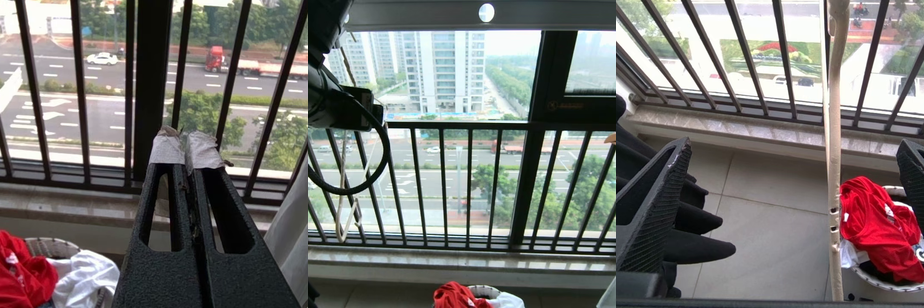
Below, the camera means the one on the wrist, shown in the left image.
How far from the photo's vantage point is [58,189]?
118.0 cm

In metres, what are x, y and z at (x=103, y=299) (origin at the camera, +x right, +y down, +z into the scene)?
(-0.118, 0.336, 0.827)

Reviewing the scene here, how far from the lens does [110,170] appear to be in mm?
1184

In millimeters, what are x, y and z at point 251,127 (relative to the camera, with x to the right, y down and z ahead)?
(279, -76, 1037)

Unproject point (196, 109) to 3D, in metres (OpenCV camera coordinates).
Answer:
(0.117, -0.123, 1.006)

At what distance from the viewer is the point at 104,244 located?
1.231 m

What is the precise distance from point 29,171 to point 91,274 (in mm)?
448

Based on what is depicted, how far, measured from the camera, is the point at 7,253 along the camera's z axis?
34.58 inches

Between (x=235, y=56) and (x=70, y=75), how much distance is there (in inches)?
16.94

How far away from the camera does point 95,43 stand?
0.899 meters

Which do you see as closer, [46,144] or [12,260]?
[12,260]

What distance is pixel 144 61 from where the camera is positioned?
90.7 centimetres

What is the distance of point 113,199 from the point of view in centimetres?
116.6

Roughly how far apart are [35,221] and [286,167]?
32.49 inches

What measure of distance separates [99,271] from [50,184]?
392 mm

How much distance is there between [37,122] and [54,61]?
0.188 m

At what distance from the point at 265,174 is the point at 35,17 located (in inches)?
31.97

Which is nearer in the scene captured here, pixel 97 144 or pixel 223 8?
pixel 223 8

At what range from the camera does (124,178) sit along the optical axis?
3.762 ft

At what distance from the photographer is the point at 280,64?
90.2 centimetres
